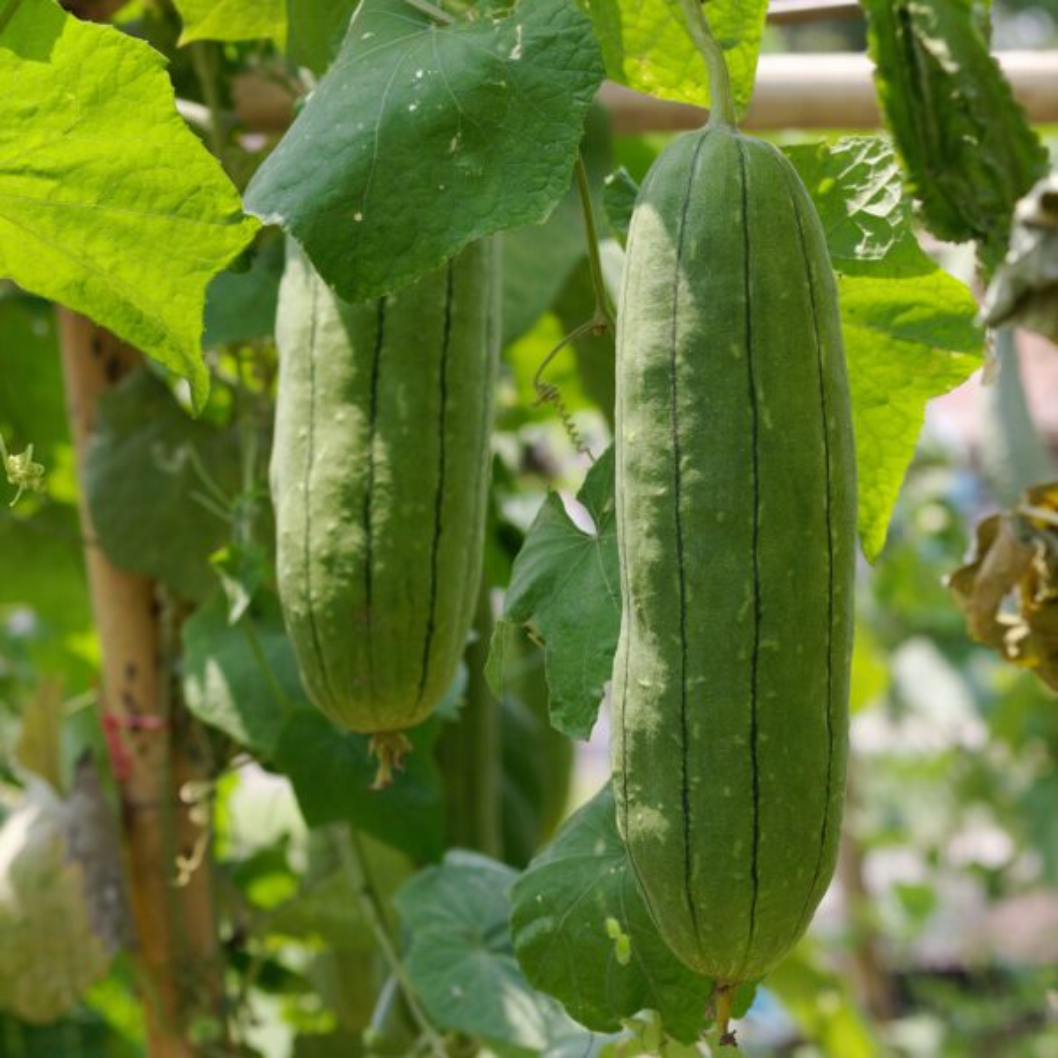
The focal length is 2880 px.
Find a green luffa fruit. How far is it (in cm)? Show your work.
Position in the image: (734, 558)
Edges: (720, 127), (734, 981)
Apparent size = √((734 - 720)² + (981 - 127)²) = 854 px
True size ≈ 28.4 cm
Depth = focal length × true size / apparent size = 2880 × 28.4 / 854 = 95.8 cm
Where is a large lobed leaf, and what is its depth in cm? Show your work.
Position in the image: (886, 314)
Edges: (864, 138), (875, 558)
Apparent size = √((875 - 864)² + (558 - 138)²) = 420 px
True size ≈ 17.3 cm
Depth = focal length × true size / apparent size = 2880 × 17.3 / 420 = 118.6 cm
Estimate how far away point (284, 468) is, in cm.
115.1
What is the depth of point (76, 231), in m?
1.077
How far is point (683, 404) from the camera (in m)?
0.960
